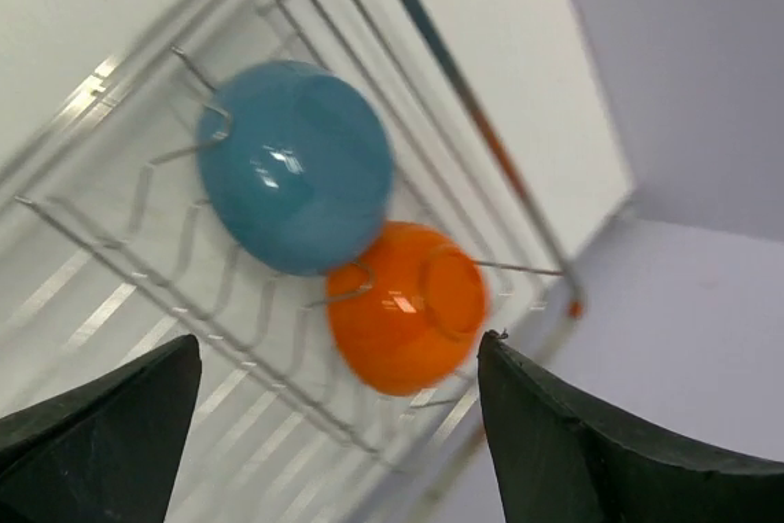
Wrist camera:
What's the sideways correction so the jaws line up with the orange bowl located at (x=407, y=306)? Use cm. Format: JSON Use signs: + is right.
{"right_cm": 3.4}
Estimate the left/right move needed to align the gripper with the rack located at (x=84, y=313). Use cm. Format: JSON Use signs: + is right.
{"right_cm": -15.3}
Robot self-check: advance 6 cm in gripper direction; still short of the orange bowl located at (x=407, y=306)? Format: JSON
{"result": true}
Quick one: lateral offset from the jaws to the blue bowl located at (x=297, y=165)? Use cm. Format: JSON Count right as positive.
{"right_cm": -2.2}
If the end effector travels 5 cm straight along where it's pointed, does it stop short of the rack? Format: JSON
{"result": true}
